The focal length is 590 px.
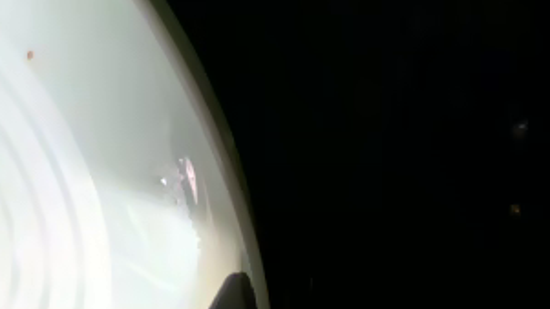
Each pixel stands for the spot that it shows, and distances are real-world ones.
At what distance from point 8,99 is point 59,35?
0.057ft

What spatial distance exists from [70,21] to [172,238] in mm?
42

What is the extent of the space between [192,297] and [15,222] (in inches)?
1.50

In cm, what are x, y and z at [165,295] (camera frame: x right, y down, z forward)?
(-2.1, 2.6, 11.2)

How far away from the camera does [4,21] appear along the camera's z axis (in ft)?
0.33

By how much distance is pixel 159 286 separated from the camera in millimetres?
112

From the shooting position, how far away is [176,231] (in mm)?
106

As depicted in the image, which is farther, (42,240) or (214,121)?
(42,240)

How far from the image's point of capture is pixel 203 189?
10.1 centimetres

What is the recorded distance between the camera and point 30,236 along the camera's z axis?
0.380 feet

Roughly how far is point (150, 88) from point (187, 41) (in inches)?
0.44

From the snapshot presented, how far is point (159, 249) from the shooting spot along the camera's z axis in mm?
109

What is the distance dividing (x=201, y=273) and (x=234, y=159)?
2.4 cm

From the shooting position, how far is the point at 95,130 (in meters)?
0.10

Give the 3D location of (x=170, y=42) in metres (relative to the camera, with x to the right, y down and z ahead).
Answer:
(-0.017, -0.018, 0.093)

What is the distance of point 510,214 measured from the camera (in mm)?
80

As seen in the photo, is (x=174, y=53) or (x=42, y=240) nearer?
(x=174, y=53)

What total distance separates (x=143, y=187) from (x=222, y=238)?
17 millimetres

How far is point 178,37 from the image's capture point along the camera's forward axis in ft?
0.30

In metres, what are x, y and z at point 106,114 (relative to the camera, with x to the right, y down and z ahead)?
(-0.029, -0.007, 0.102)
